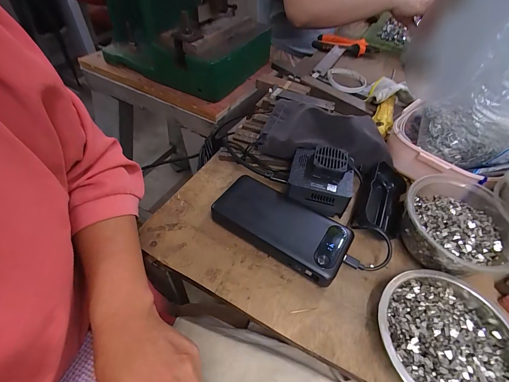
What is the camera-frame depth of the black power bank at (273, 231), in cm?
31.3
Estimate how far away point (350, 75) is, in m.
0.529
